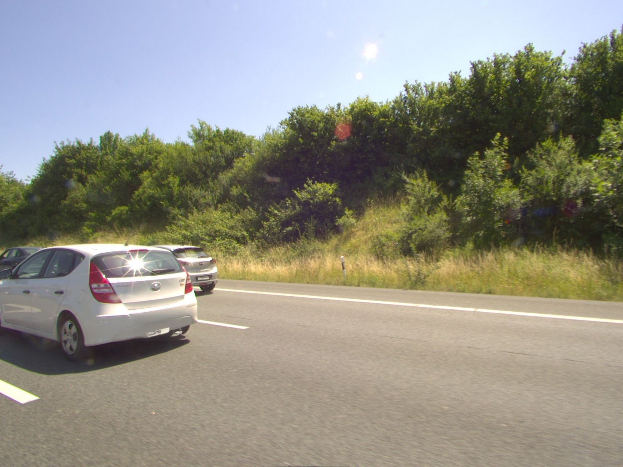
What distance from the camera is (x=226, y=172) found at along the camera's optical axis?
32583mm

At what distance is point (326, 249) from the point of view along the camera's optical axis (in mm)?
19324

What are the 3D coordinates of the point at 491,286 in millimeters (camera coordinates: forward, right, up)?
(11247, 5285, -1507)

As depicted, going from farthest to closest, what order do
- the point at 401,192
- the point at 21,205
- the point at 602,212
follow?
1. the point at 21,205
2. the point at 401,192
3. the point at 602,212

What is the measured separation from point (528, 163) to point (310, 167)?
43.2ft

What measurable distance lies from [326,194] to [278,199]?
19.3ft

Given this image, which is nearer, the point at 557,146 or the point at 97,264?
the point at 97,264

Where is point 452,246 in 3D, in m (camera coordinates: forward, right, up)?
(17.06, 6.26, -0.57)

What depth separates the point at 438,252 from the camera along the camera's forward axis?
16.3m

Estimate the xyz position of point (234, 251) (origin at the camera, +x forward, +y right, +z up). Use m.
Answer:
(21.49, -4.35, -0.96)

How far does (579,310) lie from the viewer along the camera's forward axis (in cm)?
832

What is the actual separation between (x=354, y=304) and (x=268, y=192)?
19.2 m

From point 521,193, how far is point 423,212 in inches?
184

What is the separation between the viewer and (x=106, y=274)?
192 inches

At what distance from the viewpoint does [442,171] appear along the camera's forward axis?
2353cm

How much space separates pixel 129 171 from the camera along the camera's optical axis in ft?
128

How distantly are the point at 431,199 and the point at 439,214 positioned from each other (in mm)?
1055

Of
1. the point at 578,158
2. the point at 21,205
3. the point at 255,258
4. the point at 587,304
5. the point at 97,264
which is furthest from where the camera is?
the point at 21,205

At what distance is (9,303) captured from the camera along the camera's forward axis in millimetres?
5919

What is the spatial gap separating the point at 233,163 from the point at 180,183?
5035 millimetres

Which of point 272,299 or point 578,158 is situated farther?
point 578,158

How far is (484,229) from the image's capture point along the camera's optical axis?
15886mm
